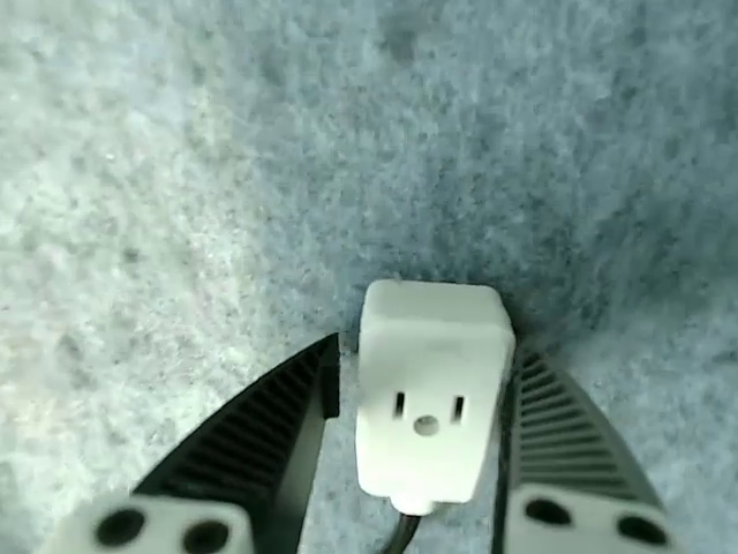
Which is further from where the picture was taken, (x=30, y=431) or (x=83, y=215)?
(x=30, y=431)

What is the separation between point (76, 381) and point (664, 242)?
0.137 meters

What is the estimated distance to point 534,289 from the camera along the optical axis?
11.4 centimetres

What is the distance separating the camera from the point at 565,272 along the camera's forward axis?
111mm

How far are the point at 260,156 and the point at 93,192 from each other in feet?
0.112

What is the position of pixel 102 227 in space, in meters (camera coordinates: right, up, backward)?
(-0.055, 0.010, -0.107)

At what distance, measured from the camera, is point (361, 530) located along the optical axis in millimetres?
149

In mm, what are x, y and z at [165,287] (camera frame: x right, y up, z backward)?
(-45, -2, -114)

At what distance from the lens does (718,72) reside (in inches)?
3.71

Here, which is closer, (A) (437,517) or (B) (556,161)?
(B) (556,161)

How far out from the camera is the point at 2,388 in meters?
0.127

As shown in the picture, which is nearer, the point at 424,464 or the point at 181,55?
the point at 181,55

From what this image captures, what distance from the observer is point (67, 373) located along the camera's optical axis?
12.5 centimetres

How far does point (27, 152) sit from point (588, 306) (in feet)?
0.390

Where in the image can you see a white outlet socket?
(432,381)

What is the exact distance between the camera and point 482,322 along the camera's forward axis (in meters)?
0.100

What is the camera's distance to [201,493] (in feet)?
0.264
